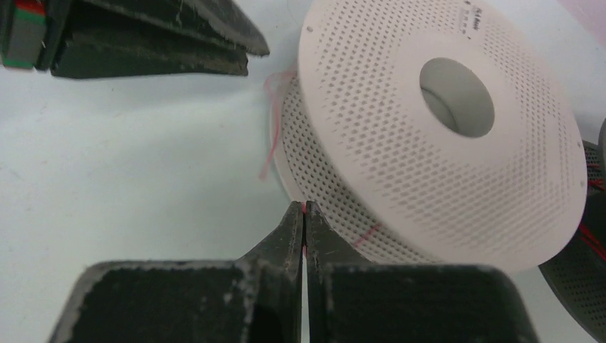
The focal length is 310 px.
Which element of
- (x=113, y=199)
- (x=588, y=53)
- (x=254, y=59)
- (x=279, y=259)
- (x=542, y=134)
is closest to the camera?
(x=279, y=259)

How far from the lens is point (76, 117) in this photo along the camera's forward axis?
18.6cm

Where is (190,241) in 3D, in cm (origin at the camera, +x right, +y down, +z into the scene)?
(-6.6, 4.0, 17.6)

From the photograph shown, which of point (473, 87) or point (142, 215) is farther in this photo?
point (473, 87)

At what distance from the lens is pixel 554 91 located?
0.702ft

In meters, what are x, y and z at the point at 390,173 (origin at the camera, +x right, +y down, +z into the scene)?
(0.041, 0.000, 0.149)

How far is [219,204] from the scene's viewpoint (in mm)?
189

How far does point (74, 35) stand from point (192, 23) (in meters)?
0.038

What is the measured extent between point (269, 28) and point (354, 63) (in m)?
0.125

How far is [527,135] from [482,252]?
3.61 inches

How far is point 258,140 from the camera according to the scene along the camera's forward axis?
0.703ft

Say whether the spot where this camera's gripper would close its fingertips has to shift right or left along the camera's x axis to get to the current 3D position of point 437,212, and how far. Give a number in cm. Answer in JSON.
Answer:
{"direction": "right", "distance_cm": 6.5}

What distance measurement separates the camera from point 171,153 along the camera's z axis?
7.62 inches

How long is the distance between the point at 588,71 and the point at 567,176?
11.74 inches

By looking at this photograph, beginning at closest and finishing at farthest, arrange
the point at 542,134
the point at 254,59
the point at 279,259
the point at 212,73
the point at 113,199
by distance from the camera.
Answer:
1. the point at 279,259
2. the point at 212,73
3. the point at 113,199
4. the point at 542,134
5. the point at 254,59

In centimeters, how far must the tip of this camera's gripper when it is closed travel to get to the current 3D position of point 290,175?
6.2

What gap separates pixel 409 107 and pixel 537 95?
0.365ft

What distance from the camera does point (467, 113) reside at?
20.6 centimetres

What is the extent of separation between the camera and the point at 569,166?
0.190 metres

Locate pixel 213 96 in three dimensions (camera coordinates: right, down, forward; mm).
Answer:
(-66, -55, 218)

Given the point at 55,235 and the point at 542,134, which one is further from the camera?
the point at 542,134

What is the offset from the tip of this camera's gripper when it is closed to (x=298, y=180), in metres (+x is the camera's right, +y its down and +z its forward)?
(-0.004, -0.012, 0.057)

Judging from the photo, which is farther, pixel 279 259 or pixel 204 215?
pixel 204 215

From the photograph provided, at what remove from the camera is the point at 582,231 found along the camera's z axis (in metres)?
0.255

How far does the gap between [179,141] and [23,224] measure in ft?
0.291

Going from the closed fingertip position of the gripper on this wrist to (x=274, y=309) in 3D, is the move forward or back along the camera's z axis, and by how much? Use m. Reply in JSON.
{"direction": "back", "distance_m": 0.108}

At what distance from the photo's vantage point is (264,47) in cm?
14.7
